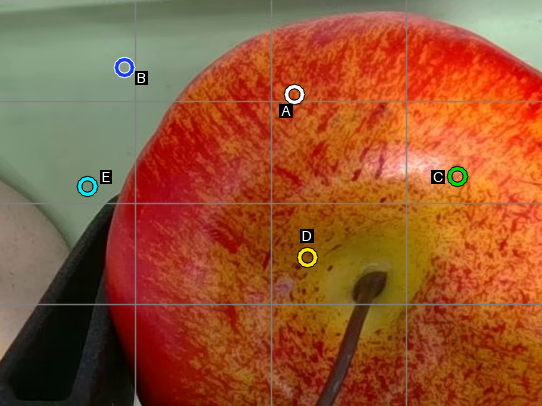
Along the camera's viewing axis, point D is 7.2 cm out.
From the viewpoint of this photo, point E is 15.8 cm away.
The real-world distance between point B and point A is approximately 9.0 cm.
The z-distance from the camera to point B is 15.2 cm.
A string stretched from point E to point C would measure 10.9 cm.
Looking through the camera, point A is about 7.2 cm away.
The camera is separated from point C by 7.0 cm.
